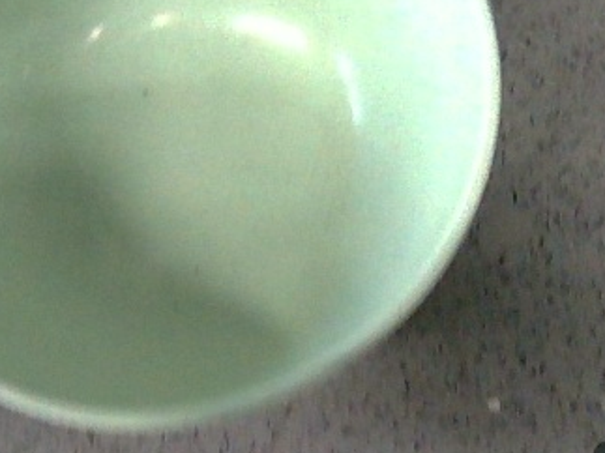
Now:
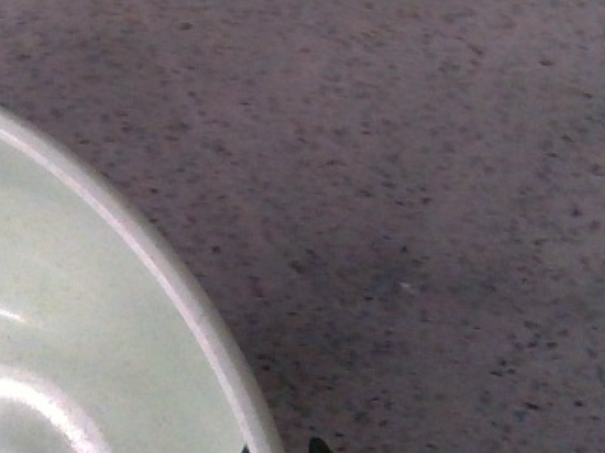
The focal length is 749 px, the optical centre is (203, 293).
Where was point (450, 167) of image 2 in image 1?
out of view
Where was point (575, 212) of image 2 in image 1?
out of view
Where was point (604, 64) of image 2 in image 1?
out of view
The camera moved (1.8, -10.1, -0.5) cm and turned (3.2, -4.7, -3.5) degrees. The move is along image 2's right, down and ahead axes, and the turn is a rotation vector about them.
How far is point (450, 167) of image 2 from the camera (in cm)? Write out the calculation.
Match in image 1: out of view, so can't triangulate
Depth by eye ≈ 22.3 cm
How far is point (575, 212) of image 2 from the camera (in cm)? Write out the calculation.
Match in image 1: out of view, so can't triangulate
Depth by eye ≈ 21.1 cm
